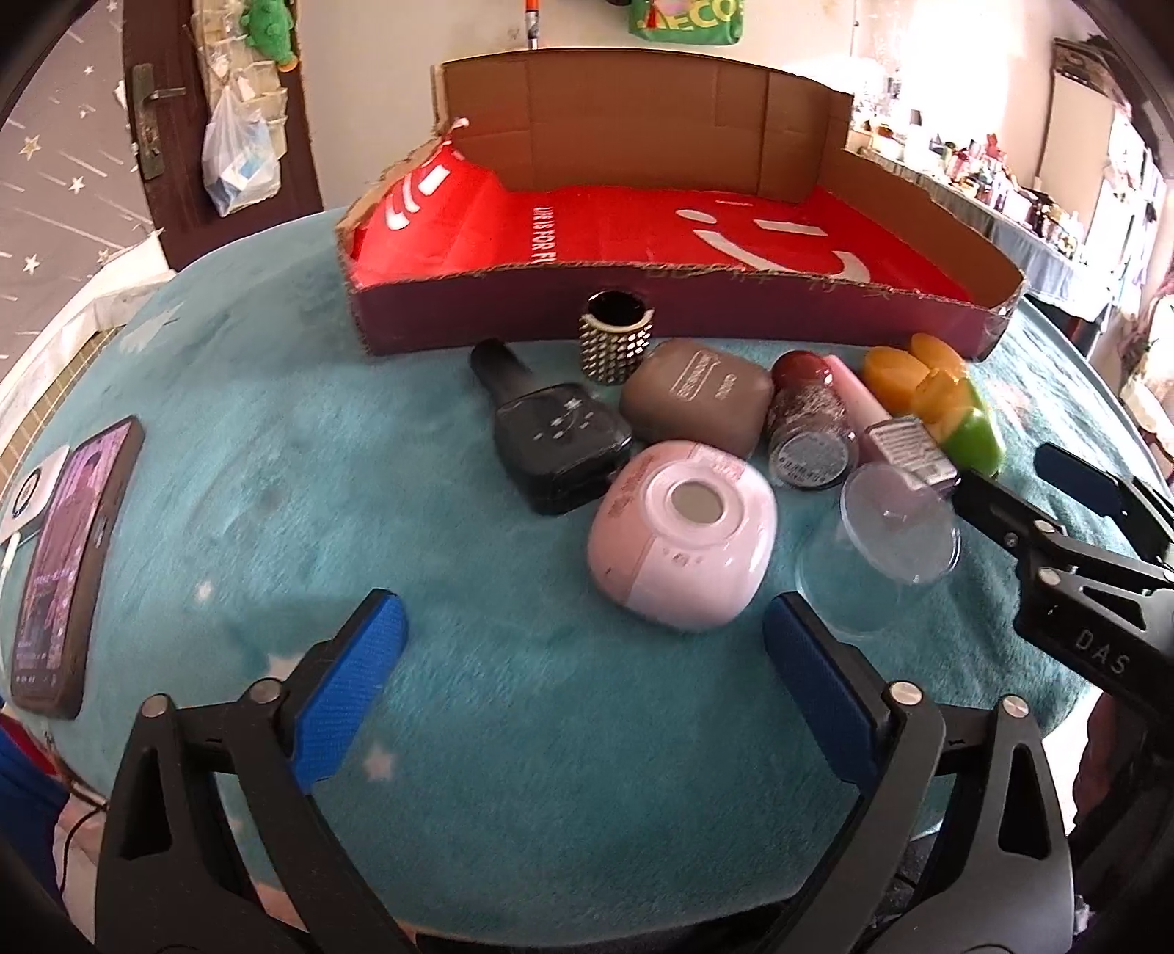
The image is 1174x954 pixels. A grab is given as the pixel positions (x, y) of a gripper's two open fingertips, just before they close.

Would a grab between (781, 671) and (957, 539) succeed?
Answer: Yes

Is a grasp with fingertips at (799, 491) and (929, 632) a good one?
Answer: Yes

